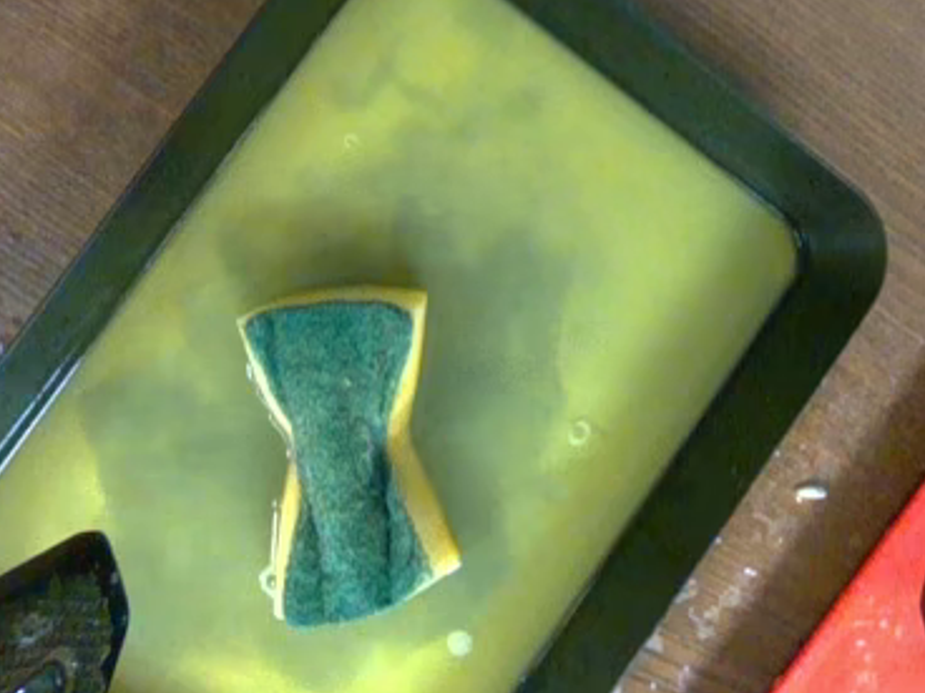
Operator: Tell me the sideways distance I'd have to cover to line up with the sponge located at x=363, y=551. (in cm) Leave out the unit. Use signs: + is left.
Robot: +4.7
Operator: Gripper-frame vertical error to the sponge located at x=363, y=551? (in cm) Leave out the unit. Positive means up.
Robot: -9.7
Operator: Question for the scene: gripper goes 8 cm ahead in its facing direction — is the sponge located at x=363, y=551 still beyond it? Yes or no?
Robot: yes
